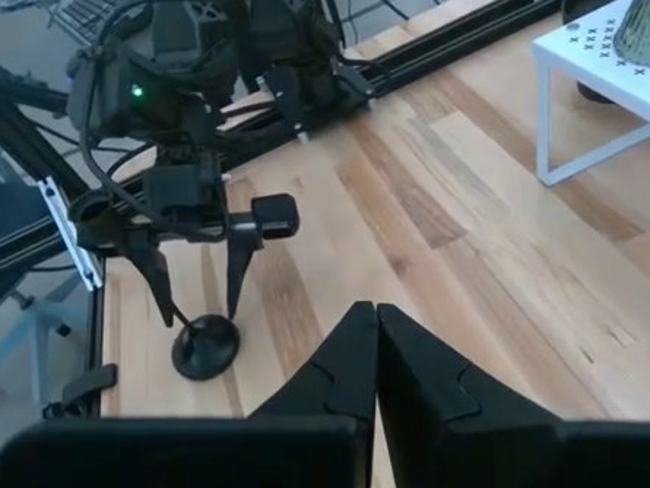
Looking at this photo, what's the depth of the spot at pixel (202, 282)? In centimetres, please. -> 55.1 centimetres
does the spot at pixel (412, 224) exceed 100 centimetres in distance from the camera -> no
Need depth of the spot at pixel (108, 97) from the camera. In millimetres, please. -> 355 millimetres
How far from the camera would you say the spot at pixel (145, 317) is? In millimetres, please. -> 543 millimetres
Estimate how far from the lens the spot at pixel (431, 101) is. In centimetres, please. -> 63.3 centimetres
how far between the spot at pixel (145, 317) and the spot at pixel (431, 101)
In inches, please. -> 17.7 inches
